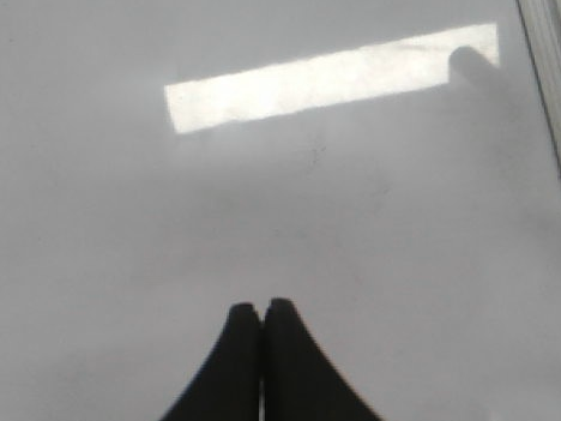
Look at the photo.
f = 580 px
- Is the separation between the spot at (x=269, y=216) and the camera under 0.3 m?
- yep
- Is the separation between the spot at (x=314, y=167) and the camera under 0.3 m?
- yep
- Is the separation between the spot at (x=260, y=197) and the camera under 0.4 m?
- yep
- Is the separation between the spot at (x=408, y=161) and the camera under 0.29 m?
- yep
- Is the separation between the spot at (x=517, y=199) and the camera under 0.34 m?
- yep
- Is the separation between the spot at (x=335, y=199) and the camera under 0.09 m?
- nope
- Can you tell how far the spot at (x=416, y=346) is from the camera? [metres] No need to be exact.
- ~0.20 m
